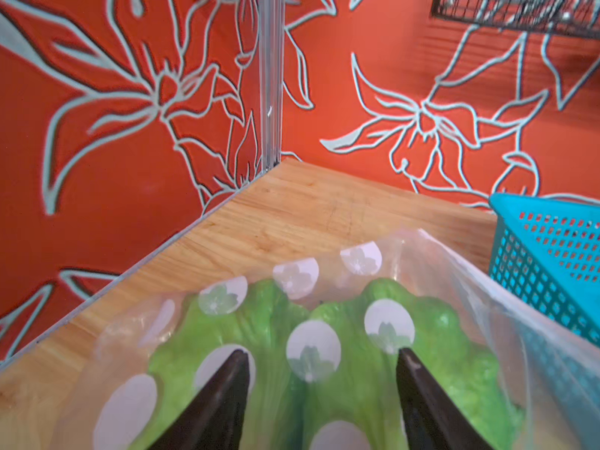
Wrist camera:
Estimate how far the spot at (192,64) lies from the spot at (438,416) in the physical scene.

About 42.2 centimeters.

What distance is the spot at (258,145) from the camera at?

It's roughly 53.8 centimeters from the lens.

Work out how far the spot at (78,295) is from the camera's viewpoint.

About 30.2 centimeters from the camera.

